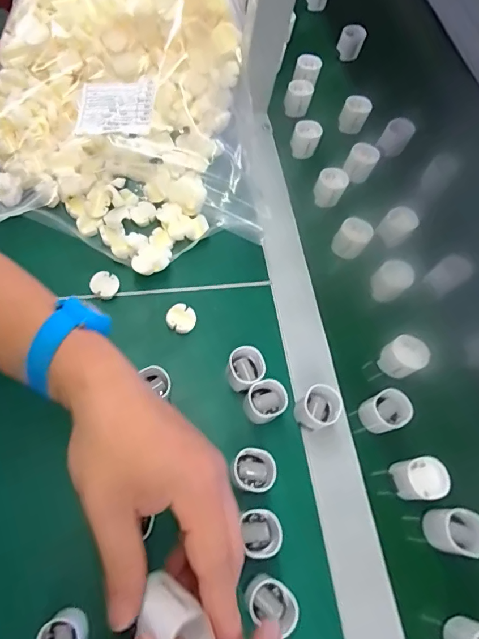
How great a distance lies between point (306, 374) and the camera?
43.3 cm

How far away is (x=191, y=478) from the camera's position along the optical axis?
24.1cm

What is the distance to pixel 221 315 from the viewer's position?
0.43 meters

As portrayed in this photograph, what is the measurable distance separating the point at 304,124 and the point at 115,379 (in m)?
0.39

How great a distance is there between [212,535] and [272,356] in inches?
8.29

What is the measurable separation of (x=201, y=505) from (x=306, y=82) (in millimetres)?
503

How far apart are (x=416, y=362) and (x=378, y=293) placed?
7.8 centimetres

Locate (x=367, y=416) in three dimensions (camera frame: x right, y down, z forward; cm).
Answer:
(10.5, 7.8, 42.5)

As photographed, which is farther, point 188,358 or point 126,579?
point 188,358

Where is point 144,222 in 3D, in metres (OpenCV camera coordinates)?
(-0.102, -0.106, 0.451)

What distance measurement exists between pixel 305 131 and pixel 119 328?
314 millimetres

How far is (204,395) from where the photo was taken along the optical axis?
16.13 inches

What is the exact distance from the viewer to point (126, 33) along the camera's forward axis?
1.453ft

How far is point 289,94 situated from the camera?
53.1cm

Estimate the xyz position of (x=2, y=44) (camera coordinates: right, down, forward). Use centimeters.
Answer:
(-25.5, -29.8, 40.7)

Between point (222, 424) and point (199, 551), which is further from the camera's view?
point (222, 424)

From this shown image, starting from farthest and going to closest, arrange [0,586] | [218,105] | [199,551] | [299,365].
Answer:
1. [218,105]
2. [299,365]
3. [0,586]
4. [199,551]

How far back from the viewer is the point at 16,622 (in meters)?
0.34

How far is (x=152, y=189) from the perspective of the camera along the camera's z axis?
0.44m

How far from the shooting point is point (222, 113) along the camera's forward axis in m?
0.48

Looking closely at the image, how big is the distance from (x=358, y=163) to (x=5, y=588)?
0.52 m

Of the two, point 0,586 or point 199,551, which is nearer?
point 199,551

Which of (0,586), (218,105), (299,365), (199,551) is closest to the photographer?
(199,551)
